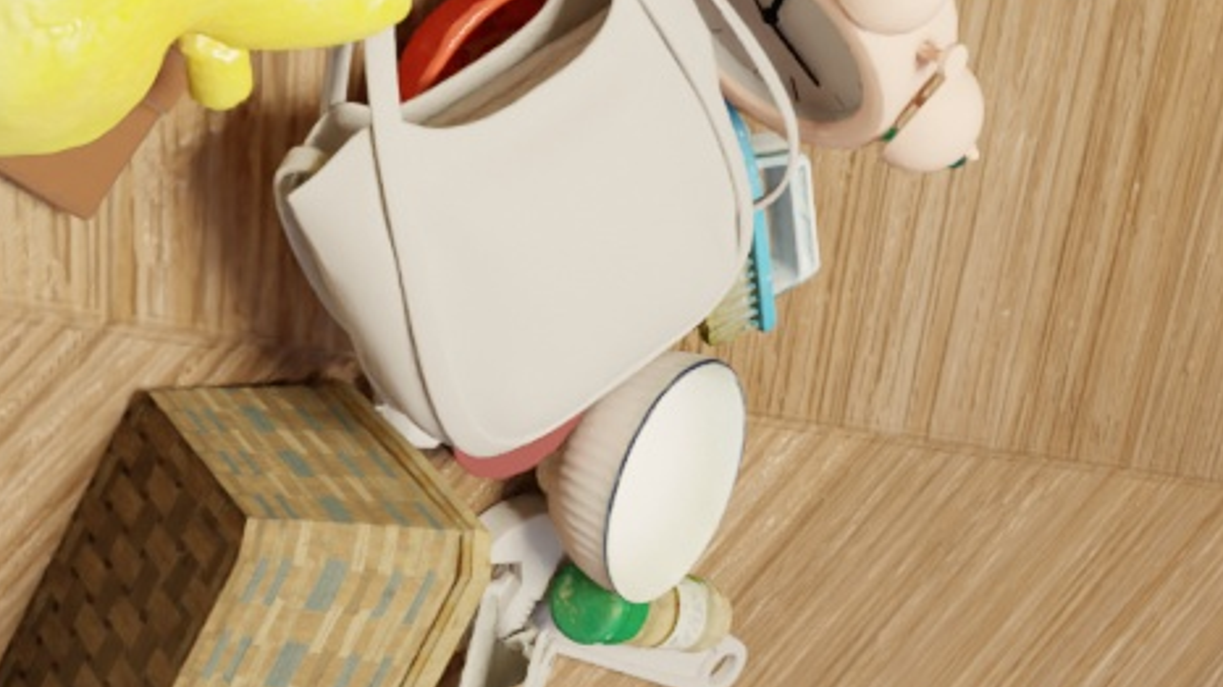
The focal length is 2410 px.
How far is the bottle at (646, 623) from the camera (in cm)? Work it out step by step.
Edge pixels: (542, 602), (731, 621)
Physical size across the view ≈ 9.3 cm
Size in pixels = √((731 − 542)² + (621 − 602)²) = 190 px
Distance from the camera = focal length × physical size / size in pixels = 2410 × 9.3 / 190 = 118.0 cm
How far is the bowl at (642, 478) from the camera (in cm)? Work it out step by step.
Edge pixels: (739, 380), (574, 566)
Physical size across the view ≈ 11.6 cm
Size in pixels = √((739 − 574)² + (566 − 380)²) = 249 px
Distance from the camera = focal length × physical size / size in pixels = 2410 × 11.6 / 249 = 112.3 cm
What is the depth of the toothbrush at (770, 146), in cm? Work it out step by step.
Edge pixels: (742, 143), (978, 156)
Physical size across the view ≈ 11.5 cm
Size in pixels = √((978 − 742)² + (156 − 143)²) = 236 px
Distance from the camera = focal length × physical size / size in pixels = 2410 × 11.5 / 236 = 117.4 cm
